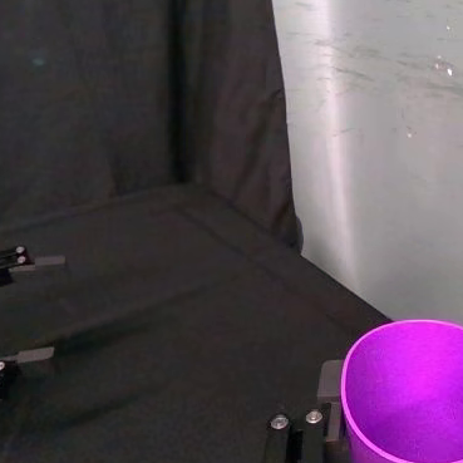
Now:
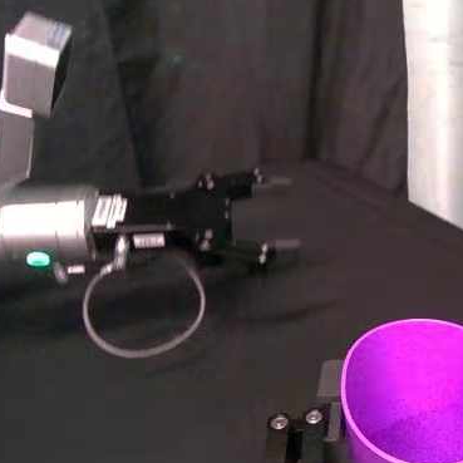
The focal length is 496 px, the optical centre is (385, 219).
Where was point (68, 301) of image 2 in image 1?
out of view
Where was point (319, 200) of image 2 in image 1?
[171, 239]
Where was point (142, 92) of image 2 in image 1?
out of view
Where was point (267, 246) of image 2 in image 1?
[4, 363]
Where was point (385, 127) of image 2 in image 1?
[264, 143]
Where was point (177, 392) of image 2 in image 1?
out of view
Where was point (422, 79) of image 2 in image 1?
[311, 85]
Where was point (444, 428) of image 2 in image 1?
moved
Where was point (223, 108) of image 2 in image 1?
[61, 132]
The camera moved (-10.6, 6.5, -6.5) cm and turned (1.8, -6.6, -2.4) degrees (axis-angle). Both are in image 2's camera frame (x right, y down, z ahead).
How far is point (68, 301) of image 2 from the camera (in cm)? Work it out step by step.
Same point in image 1: out of view, so can't triangulate
Estimated depth ~ 48.3 cm
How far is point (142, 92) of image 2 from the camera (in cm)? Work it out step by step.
Same point in image 1: out of view, so can't triangulate
Estimated depth ~ 73.8 cm
